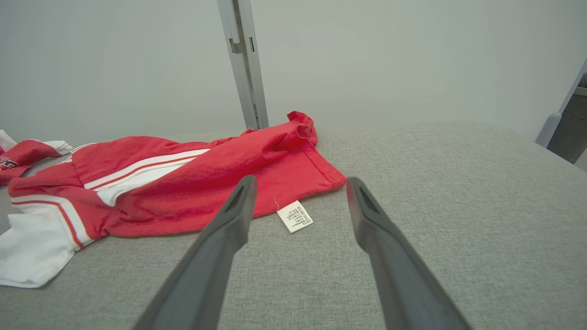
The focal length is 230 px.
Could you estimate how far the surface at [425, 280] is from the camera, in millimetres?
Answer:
Around 60 millimetres.
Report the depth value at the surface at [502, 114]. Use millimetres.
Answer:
Around 704 millimetres.
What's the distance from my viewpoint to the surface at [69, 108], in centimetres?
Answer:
Around 71.4 centimetres.
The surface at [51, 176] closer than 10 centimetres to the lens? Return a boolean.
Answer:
False
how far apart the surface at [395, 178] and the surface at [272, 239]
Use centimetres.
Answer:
Around 16.3 centimetres.
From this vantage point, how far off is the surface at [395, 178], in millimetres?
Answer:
Around 271 millimetres.
